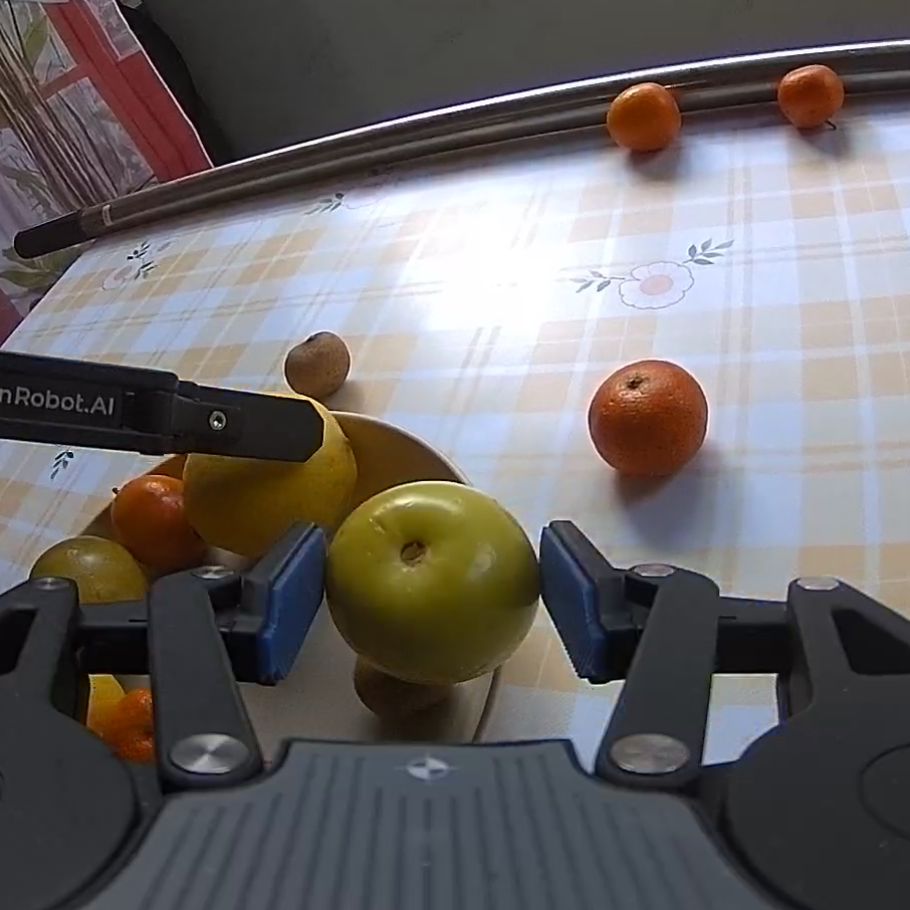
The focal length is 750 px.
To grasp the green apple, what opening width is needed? 4.0 centimeters
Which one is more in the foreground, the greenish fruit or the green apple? I'd say the green apple.
